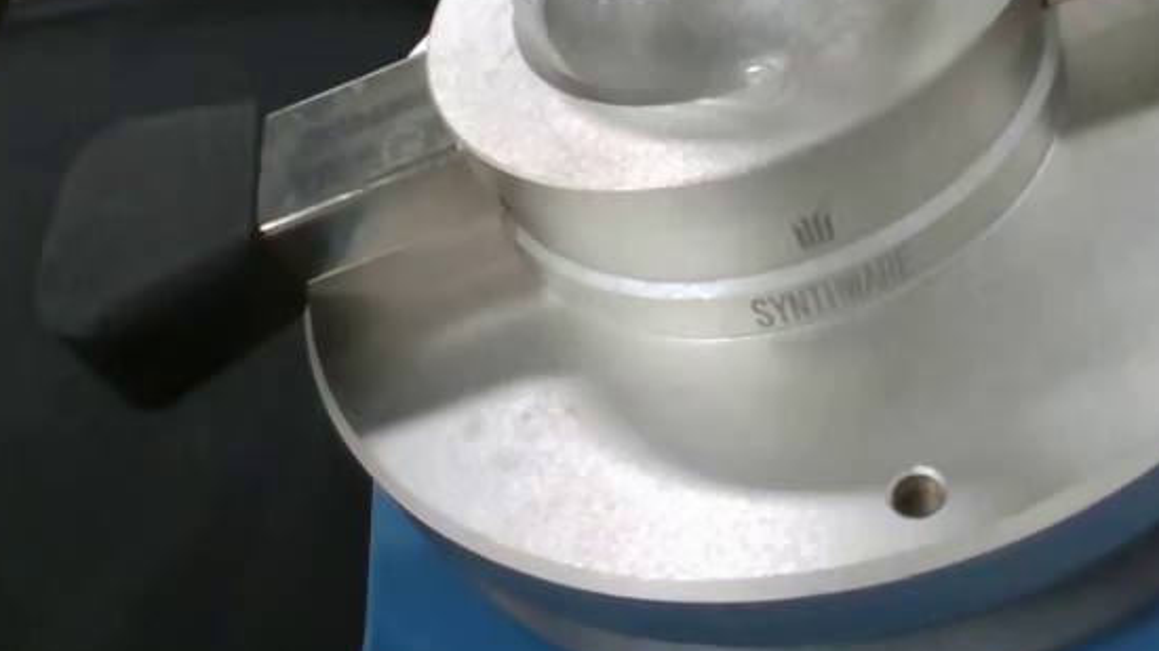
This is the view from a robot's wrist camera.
Operator: To bring the round metal block at x=753, y=209 to the black knob at x=150, y=253, should the robot move it toward the left or the right side of the image?
Robot: left
Operator: In this gripper camera view, is the black knob at x=150, y=253 narrow enough to fit between fingers that open to 6.9 centimetres?
Robot: yes
